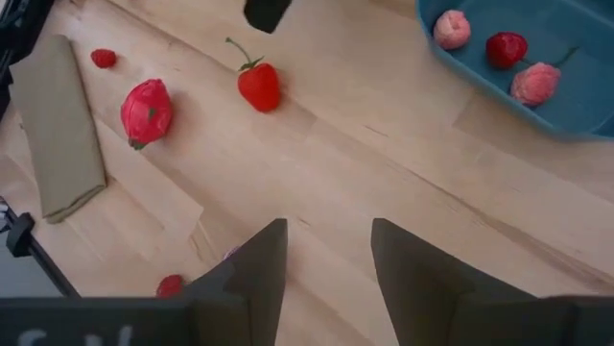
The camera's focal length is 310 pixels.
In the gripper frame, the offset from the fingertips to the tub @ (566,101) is 17.0 cm to the right, 2.9 cm up and 12.2 cm forward.
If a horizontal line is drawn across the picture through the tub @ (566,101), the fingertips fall below it.
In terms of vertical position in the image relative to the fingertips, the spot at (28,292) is further down.
